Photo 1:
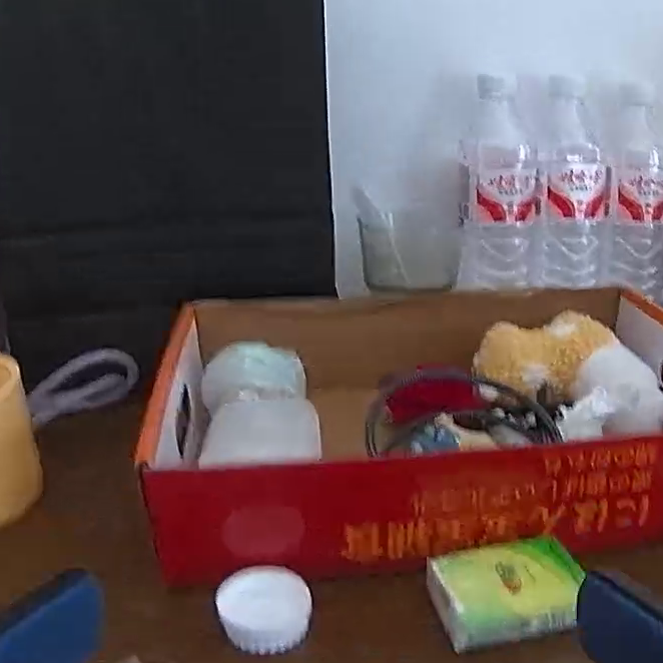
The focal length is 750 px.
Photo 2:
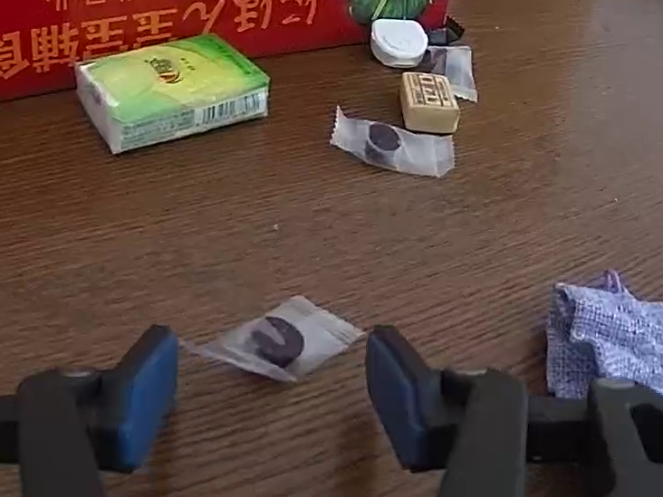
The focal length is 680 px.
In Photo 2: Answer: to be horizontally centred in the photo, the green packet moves right.
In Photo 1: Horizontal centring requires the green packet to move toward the left.
